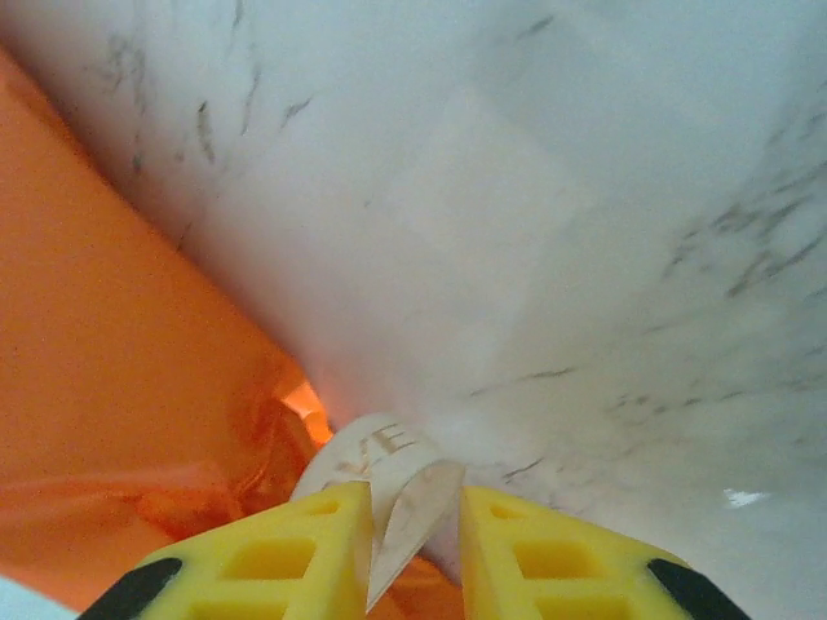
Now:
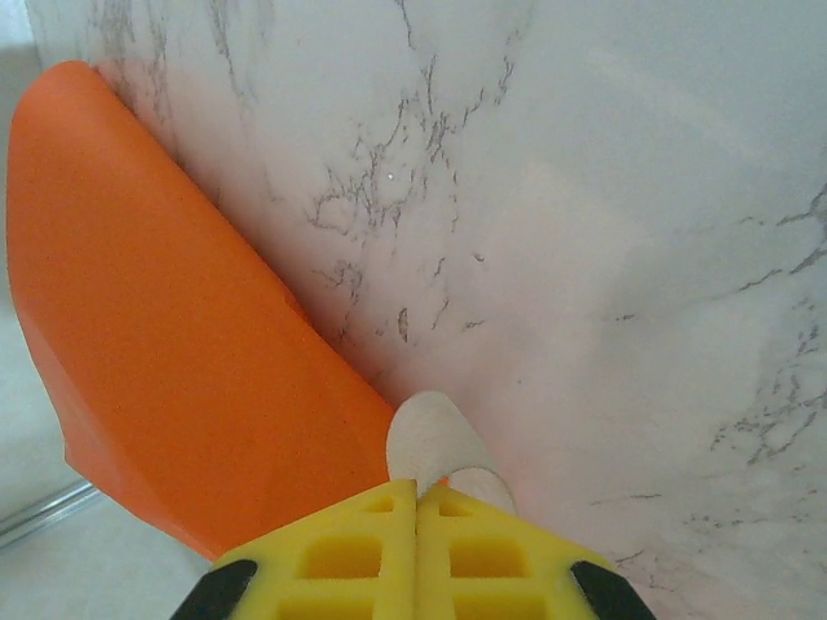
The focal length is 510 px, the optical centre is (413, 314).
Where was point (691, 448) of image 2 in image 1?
[632, 280]
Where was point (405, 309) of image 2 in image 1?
[204, 104]
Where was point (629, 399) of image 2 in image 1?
[535, 203]
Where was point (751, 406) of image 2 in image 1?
[753, 176]
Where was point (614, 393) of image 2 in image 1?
[510, 195]
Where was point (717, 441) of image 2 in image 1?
[679, 258]
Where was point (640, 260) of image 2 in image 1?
out of view
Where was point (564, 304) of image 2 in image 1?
[429, 27]
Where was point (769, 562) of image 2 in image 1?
[734, 462]
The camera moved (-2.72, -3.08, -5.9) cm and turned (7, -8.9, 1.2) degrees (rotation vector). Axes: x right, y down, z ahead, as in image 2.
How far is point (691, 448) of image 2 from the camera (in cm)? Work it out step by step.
Match in image 1: (632, 280)
Lens distortion: small
Without the rotation = (632, 280) rotated by (-7, 8.9, -1.2) degrees = (733, 336)
Parallax in y = 336 - 448 = -112 px
Pixels from centre = 336 - 314 = 22 px
Depth = (focal length * move down - pixels from centre * move ahead) / parallax = (510 * (-3.08) - 22 * (-5.9)) / (-112) = (-1570.8 - (-129.8)) / (-112) = -1441 / (-112) = 12.9 cm
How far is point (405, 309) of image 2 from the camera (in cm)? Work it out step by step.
Match in image 1: (204, 104)
Lens distortion: small
Without the rotation = (204, 104) rotated by (-7, 8.9, -1.2) degrees = (295, 185)
Parallax in y = 185 - 309 = -124 px
Pixels from centre = 185 - 314 = -129 px
Depth = (focal length * move down - pixels from centre * move ahead) / parallax = (510 * (-3.08) - (-129) * (-5.9)) / (-124) = (-1570.8 - 761.1) / (-124) = -2331.9 / (-124) = 18.8 cm
